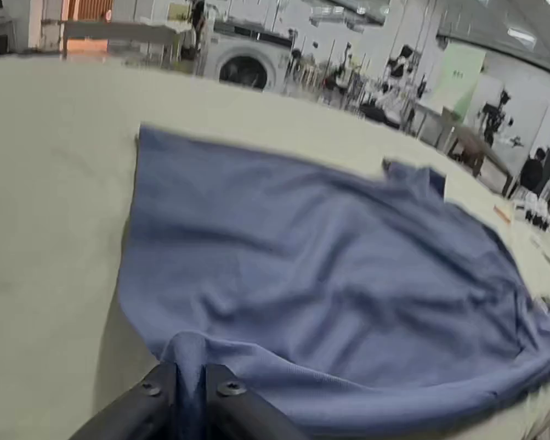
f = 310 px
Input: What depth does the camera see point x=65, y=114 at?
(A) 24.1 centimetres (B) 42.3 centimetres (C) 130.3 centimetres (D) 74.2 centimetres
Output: B
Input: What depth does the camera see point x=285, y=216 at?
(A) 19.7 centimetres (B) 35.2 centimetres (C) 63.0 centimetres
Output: B
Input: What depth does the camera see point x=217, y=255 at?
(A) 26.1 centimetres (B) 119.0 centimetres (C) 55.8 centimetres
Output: A
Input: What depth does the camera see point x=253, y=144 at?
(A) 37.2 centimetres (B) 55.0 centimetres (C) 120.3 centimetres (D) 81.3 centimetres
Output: B
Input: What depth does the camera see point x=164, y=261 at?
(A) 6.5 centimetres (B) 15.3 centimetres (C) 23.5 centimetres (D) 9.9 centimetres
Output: C
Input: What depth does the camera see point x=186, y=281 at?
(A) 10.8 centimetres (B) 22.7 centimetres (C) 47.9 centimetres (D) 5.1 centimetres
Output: B
